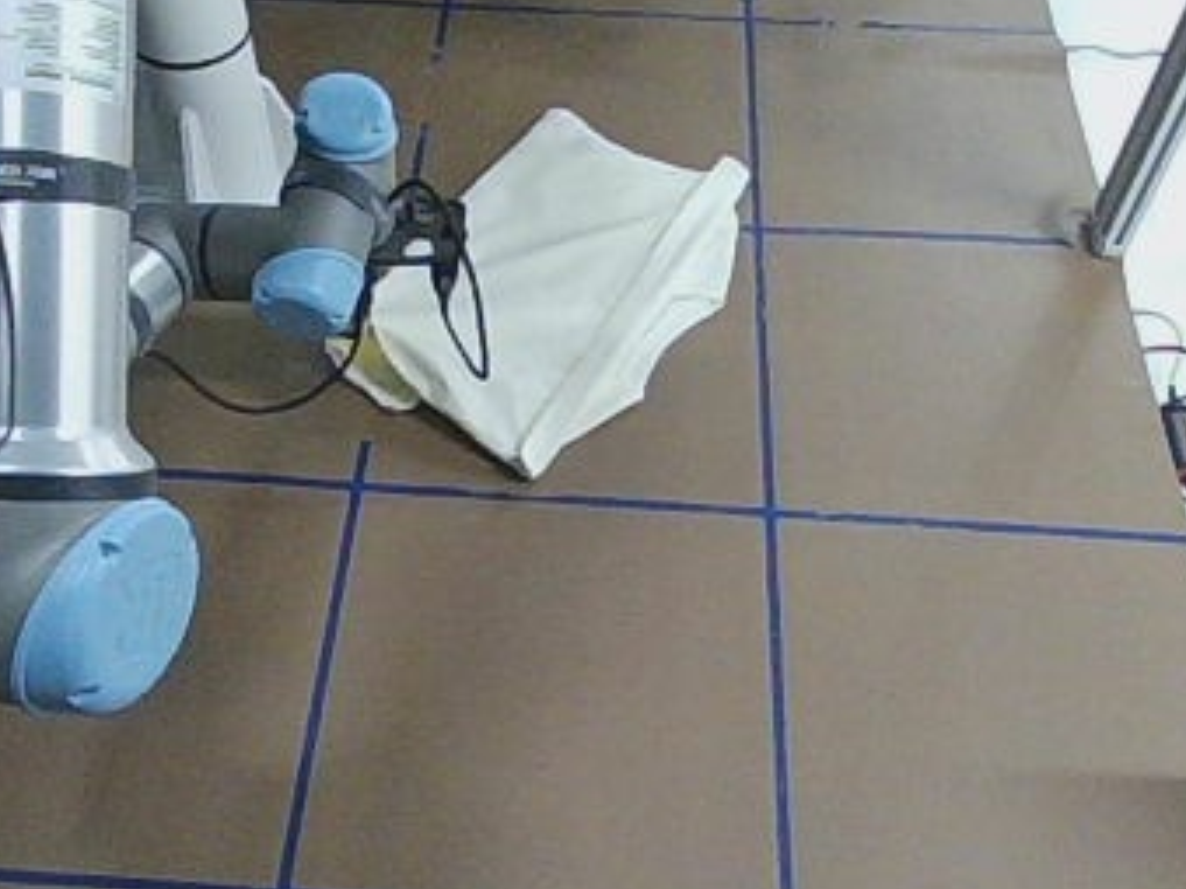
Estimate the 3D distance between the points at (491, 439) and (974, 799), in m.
0.55
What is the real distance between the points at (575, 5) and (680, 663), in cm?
99.3
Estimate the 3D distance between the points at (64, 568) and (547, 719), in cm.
54.9
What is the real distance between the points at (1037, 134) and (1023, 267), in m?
0.24
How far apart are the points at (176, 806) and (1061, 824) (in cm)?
72.5
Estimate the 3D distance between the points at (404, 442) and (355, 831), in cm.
40.5
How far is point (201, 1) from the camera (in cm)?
122.3
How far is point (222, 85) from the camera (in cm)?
130.0
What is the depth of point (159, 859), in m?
1.04
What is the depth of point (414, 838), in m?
1.05
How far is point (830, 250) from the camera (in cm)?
144.6
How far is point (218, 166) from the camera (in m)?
1.37
